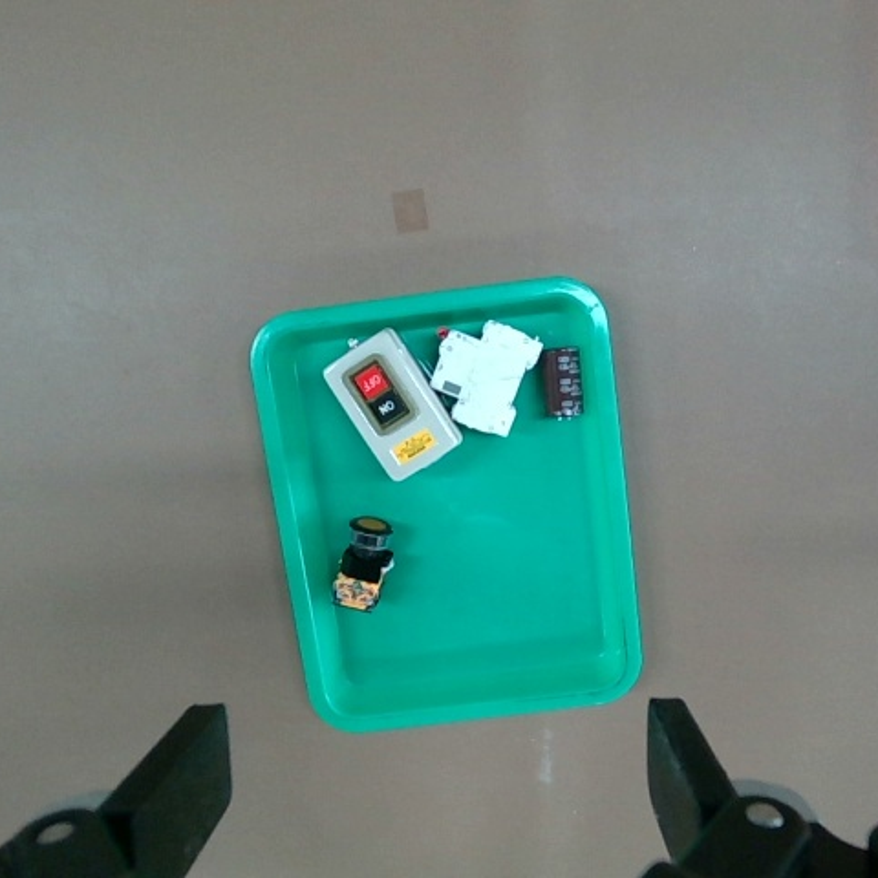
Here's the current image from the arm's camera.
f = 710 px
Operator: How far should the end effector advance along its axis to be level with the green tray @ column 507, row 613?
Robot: Around 0.404 m to go.
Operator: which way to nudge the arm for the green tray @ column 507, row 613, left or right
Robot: Right, I think.
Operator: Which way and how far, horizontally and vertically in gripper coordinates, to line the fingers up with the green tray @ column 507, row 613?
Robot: Move 0.026 m to the right and 0.109 m down.
